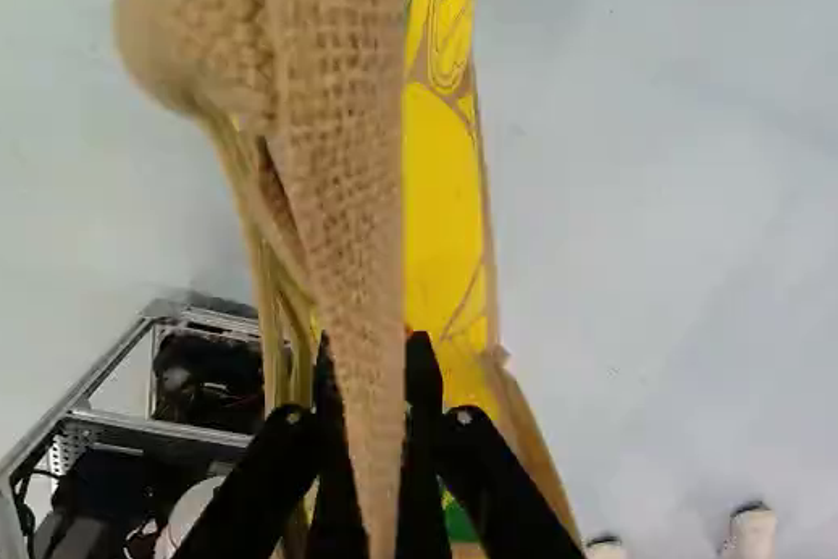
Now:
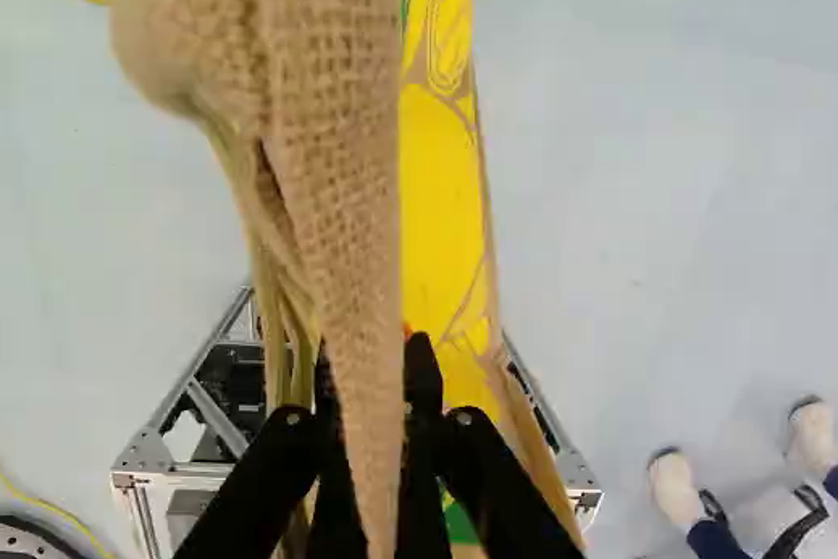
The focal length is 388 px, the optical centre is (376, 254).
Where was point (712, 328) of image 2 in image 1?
[679, 424]
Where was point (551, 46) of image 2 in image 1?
[578, 84]
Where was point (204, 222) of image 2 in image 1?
[106, 218]
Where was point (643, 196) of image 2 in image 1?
[642, 277]
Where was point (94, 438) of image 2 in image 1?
out of view
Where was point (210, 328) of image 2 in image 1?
[102, 347]
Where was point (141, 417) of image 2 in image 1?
[4, 436]
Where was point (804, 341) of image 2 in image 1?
[765, 448]
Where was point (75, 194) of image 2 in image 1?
out of view
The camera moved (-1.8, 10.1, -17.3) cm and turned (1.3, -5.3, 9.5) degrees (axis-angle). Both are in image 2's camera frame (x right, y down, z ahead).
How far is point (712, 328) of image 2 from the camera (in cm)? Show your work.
In image 1: (679, 424)
Lens distortion: small
With the camera's turn undone = (679, 424) rotated by (-1.3, 5.3, -9.5) degrees = (773, 389)
Shift in x = 773 - 712 = 61 px
Pixels from centre = 773 - 376 = 397 px
Depth = (focal length * move right - pixels from centre * move ahead) / shift = (388 * (-1.8) - 397 * (-17.3)) / 61 = (-698.4 - (-6868.1)) / 61 = 6169.7 / 61 = 101.1 cm
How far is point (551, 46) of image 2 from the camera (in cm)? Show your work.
In image 1: (578, 84)
Lens distortion: small
With the camera's turn undone = (578, 84) rotated by (-1.3, 5.3, -9.5) degrees = (591, 51)
Shift in x = 591 - 551 = 40 px
Pixels from centre = 591 - 376 = 215 px
Depth = (focal length * move right - pixels from centre * move ahead) / shift = (388 * (-1.8) - 215 * (-17.3)) / 40 = (-698.4 - (-3719.5)) / 40 = 3021.1 / 40 = 75.5 cm
